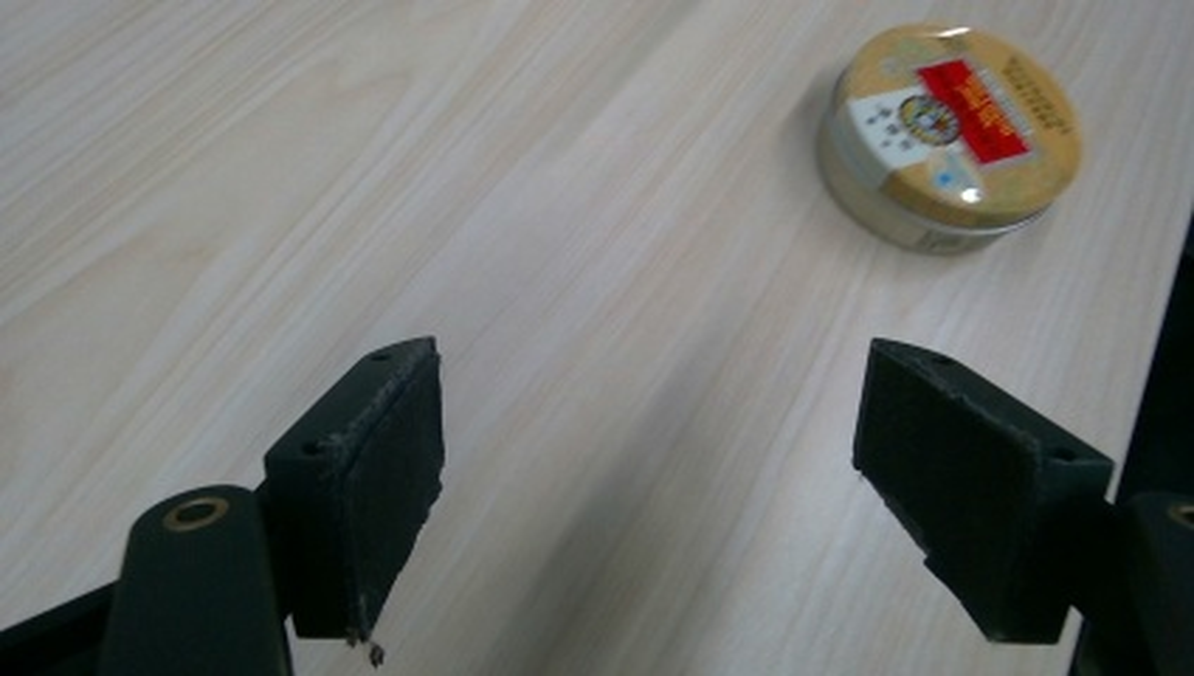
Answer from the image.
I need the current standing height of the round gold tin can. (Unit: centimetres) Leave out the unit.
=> 2.4
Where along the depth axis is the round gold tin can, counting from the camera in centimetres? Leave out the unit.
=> 17.1
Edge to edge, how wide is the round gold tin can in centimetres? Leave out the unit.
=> 6.7
